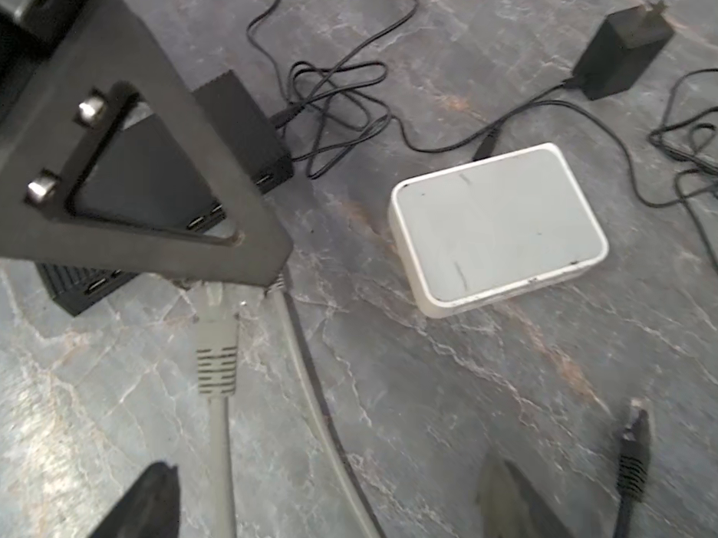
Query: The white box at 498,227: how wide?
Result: 0.073 meters
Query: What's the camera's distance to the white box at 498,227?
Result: 0.276 meters
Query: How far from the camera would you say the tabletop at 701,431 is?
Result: 0.257 meters
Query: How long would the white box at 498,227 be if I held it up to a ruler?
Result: 0.109 meters
